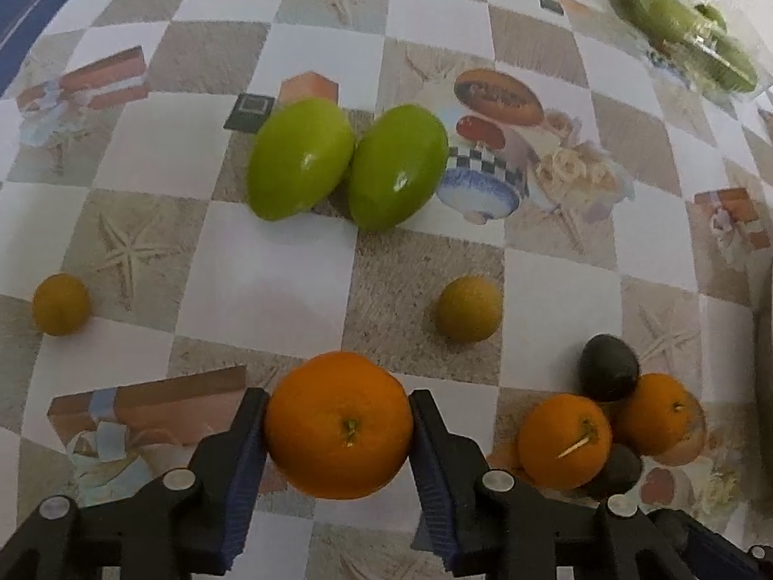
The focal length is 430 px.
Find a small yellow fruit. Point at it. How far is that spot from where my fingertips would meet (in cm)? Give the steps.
Where the fingertips would meet: pixel (332, 398), depth ≈ 13.1 cm
Small yellow fruit: pixel (469, 307), depth ≈ 15.0 cm
Ahead = object depth − fingertip depth = 15.0 − 13.1 = 1.9 cm
Right of the fingertips ≈ 5.0 cm
Down from the fingertips ≈ -2.7 cm
Distance = √(ahead² + right² + down²) = √(1.9² + 5.0² + (-2.7)²) = 6.0 cm
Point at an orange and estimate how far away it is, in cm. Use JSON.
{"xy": [338, 423], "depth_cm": 9.7}
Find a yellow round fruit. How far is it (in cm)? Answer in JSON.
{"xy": [61, 301], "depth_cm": 14.5}
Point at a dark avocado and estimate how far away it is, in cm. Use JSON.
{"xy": [608, 367], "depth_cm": 14.4}
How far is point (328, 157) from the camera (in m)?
0.158
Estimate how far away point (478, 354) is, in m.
0.166
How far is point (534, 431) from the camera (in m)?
0.138
